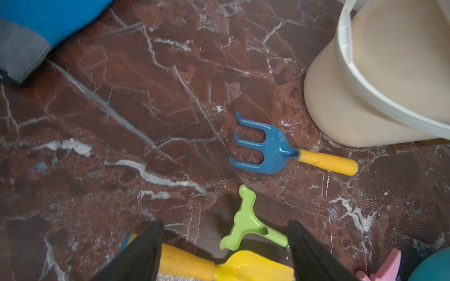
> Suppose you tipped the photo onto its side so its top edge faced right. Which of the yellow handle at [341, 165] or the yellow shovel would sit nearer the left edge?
the yellow shovel
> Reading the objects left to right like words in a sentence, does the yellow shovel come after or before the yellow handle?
before
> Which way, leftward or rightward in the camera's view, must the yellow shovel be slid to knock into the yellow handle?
rightward
